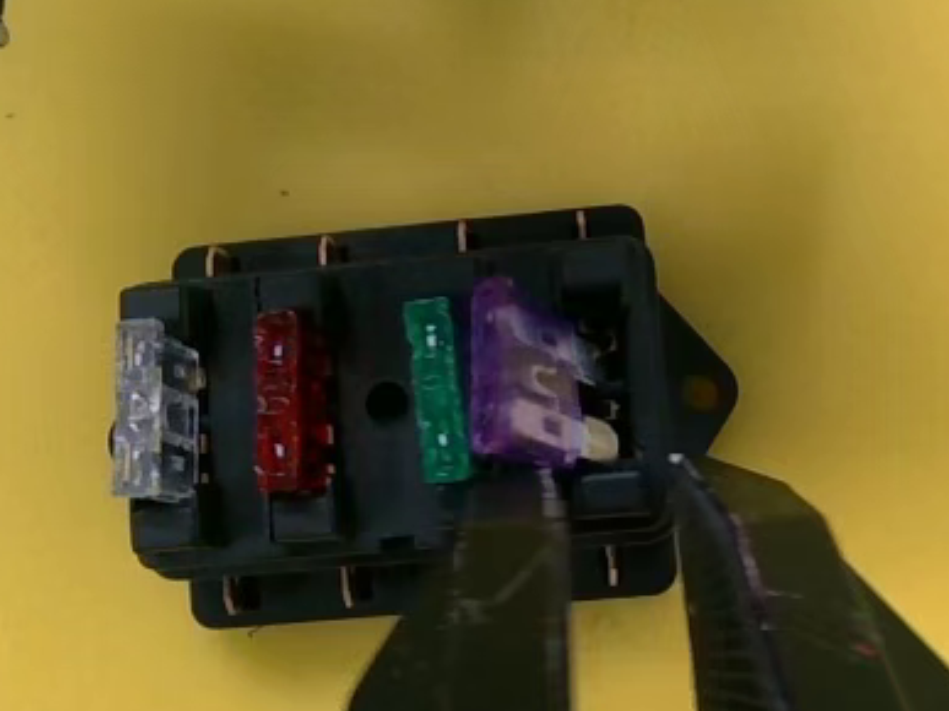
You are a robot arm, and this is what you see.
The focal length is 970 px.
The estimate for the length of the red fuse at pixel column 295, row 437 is 2.1 cm.
